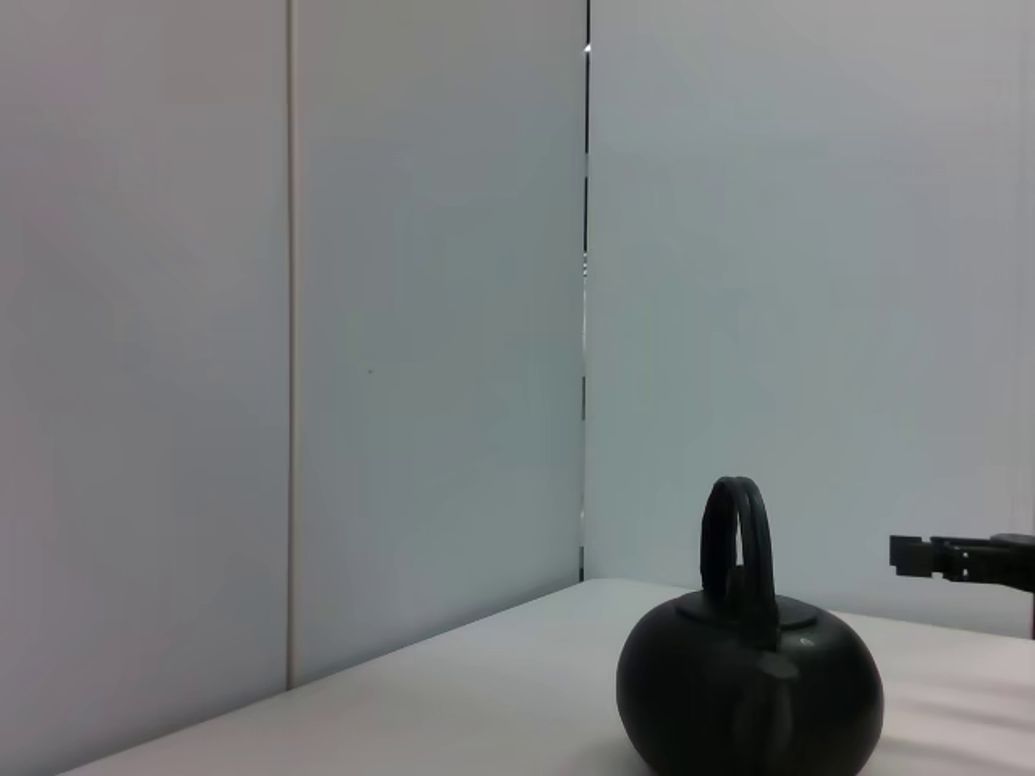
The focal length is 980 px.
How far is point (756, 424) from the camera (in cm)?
90.9
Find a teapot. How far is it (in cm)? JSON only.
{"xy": [747, 697], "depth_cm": 43.6}
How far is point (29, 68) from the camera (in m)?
0.505
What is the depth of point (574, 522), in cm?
97.9
